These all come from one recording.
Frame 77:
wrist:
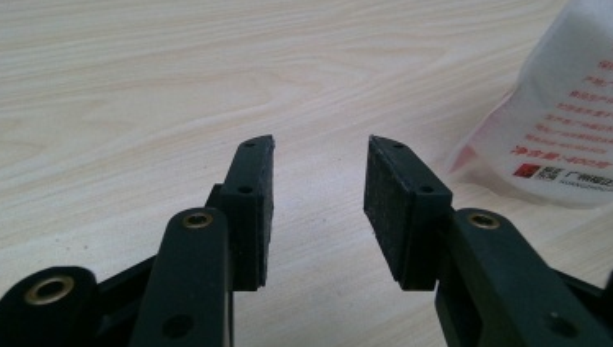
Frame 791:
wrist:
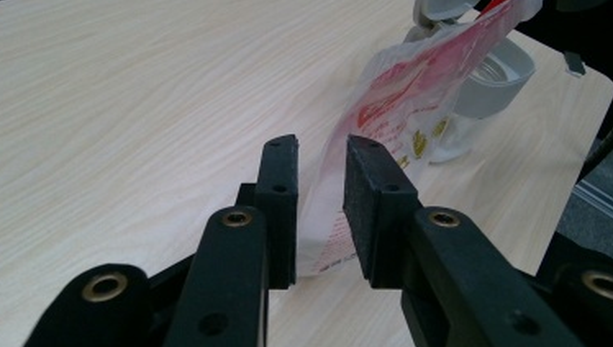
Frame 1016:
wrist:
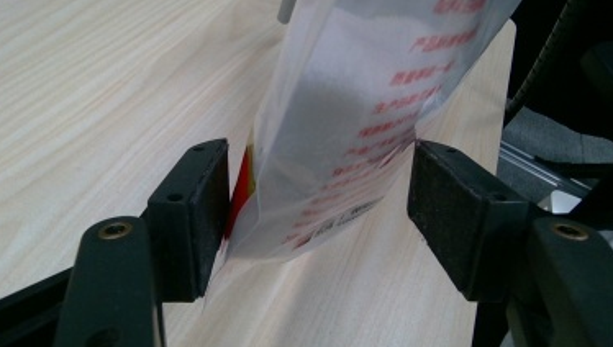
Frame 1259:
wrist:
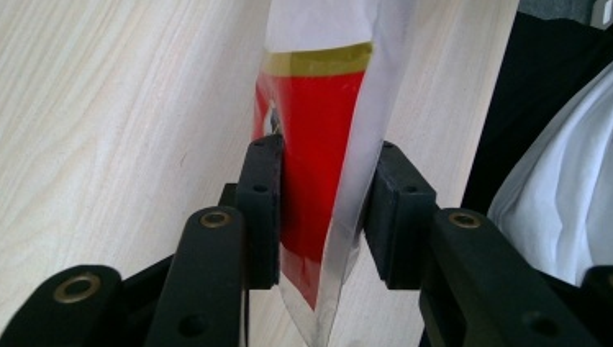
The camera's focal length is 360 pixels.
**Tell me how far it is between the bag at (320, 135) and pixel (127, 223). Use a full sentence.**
In the real scene, the bag at (320, 135) and pixel (127, 223) are separated by 6.9 inches, point to point.

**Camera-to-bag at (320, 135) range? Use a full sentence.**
The depth at the bag at (320, 135) is 3.5 inches.

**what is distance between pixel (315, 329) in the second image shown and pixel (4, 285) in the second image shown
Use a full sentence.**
The straight-line distance between pixel (315, 329) in the second image shown and pixel (4, 285) in the second image shown is 8.1 inches.

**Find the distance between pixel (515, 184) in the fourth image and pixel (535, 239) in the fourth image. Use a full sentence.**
Measured point to point, pixel (515, 184) in the fourth image and pixel (535, 239) in the fourth image are 2.3 inches apart.

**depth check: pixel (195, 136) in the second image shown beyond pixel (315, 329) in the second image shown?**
yep

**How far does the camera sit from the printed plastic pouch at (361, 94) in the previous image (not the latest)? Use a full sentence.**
Looking through the camera, the printed plastic pouch at (361, 94) in the previous image (not the latest) is about 3.1 inches away.

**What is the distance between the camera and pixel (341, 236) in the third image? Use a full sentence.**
The z-distance from the camera to pixel (341, 236) in the third image is 8.5 inches.

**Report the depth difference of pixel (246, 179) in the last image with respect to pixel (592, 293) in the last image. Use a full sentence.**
The additional distance from the camera to pixel (246, 179) in the last image, beyond pixel (592, 293) in the last image, is 0.9 inches.

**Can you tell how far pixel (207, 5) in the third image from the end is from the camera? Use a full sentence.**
Pixel (207, 5) in the third image from the end lies at roughly 17.3 inches from the camera.

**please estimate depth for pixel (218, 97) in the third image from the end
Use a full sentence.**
Along the camera's viewing axis, pixel (218, 97) in the third image from the end is 13.9 inches out.

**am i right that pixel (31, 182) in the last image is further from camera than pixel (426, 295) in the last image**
yep

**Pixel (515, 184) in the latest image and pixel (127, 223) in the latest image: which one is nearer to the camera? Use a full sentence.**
Comparing pixel (515, 184) in the latest image with pixel (127, 223) in the latest image, the nearer to the camera is pixel (127, 223) in the latest image.

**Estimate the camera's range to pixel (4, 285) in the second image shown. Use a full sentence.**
Pixel (4, 285) in the second image shown has a depth from the camera of 8.9 inches.

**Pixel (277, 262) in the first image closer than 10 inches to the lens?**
yep

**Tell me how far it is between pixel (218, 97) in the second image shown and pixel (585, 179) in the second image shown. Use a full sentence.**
Pixel (218, 97) in the second image shown and pixel (585, 179) in the second image shown sit about 54.4 inches from each other.

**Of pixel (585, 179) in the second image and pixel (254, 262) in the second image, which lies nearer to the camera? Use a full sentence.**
Between pixel (254, 262) in the second image and pixel (585, 179) in the second image, the nearer to the camera turns out to be pixel (254, 262) in the second image.

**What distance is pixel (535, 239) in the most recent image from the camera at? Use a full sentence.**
Measured from the camera, pixel (535, 239) in the most recent image is 10.6 inches away.

